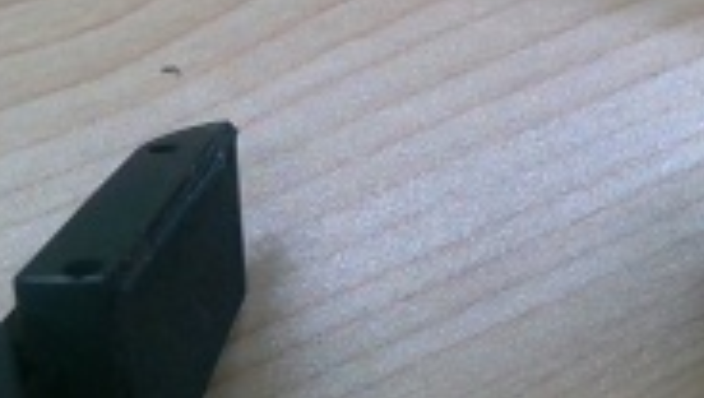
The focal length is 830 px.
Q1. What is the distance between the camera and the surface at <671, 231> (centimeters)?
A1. 11.5

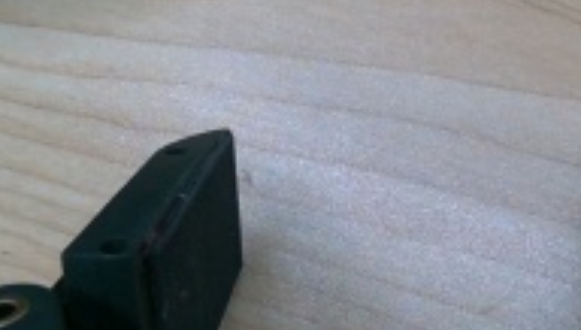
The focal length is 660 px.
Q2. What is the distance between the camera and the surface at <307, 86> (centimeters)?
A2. 12.3

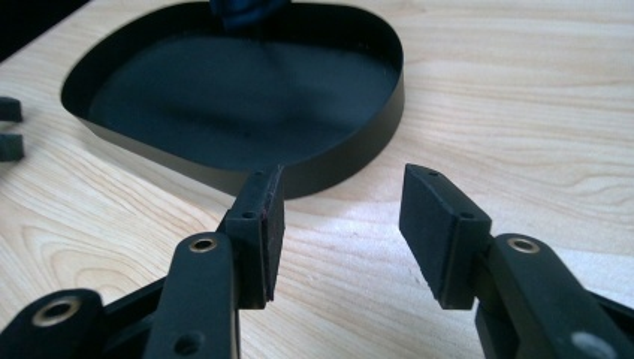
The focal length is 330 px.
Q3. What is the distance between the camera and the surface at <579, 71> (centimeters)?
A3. 18.7

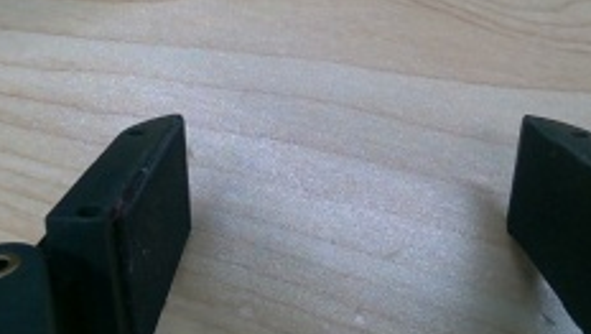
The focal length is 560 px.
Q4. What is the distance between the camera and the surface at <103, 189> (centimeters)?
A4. 7.0

